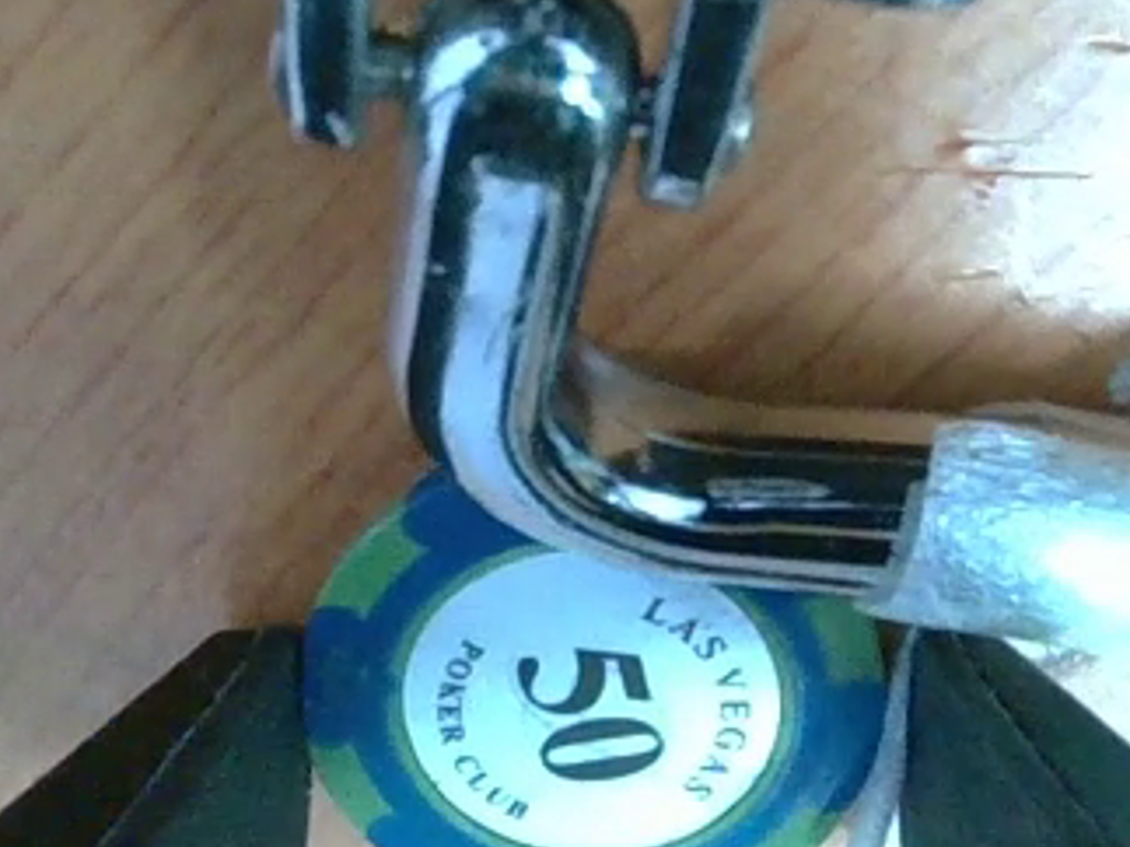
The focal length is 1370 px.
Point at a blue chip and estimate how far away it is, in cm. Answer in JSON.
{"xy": [578, 740], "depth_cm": 9.1}
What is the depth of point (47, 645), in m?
0.095
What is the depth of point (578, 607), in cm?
8.9
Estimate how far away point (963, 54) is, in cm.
7.9
